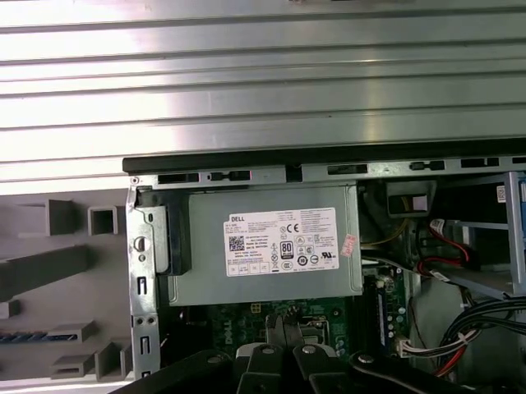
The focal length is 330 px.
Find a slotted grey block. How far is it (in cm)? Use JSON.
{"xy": [68, 367], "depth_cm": 34.2}
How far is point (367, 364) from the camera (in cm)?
9.9
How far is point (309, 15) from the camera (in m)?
0.39
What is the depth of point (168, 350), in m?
0.26
